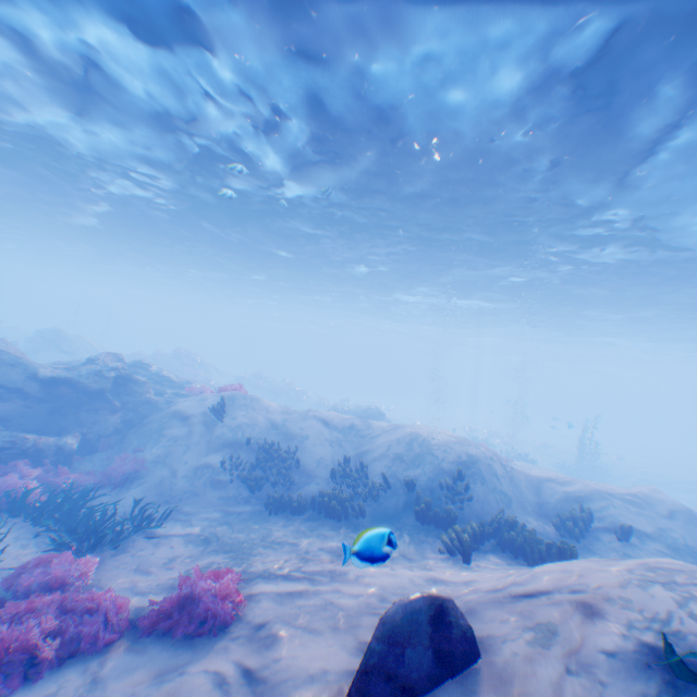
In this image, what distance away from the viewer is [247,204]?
59.4 ft

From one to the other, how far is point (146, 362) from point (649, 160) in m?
22.1

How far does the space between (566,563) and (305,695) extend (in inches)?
166

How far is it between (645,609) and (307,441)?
10.7m

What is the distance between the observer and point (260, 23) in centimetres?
805

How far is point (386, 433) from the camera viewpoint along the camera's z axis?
13.5 meters

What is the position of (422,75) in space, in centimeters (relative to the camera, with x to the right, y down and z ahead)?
(186, -689, 880)

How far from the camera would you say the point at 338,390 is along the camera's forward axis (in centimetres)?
7006

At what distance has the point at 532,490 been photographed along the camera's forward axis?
38.9 ft

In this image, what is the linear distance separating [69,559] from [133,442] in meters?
6.98

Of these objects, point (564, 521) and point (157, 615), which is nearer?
point (157, 615)

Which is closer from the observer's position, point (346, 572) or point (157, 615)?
point (157, 615)

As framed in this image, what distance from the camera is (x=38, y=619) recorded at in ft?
17.4

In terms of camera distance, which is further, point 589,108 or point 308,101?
point 308,101

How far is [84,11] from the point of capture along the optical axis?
332 inches

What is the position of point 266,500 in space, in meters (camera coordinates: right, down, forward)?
(-2.60, 4.81, 11.03)

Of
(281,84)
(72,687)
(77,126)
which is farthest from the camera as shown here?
(77,126)

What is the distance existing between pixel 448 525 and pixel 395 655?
6401 millimetres

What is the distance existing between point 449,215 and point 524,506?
12.2 meters

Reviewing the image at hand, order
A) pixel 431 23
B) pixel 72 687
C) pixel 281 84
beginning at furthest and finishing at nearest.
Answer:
pixel 281 84 → pixel 431 23 → pixel 72 687

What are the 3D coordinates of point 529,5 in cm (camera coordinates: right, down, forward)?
(356, -673, 684)

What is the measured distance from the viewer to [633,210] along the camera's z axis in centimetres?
1338

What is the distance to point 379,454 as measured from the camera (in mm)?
12617
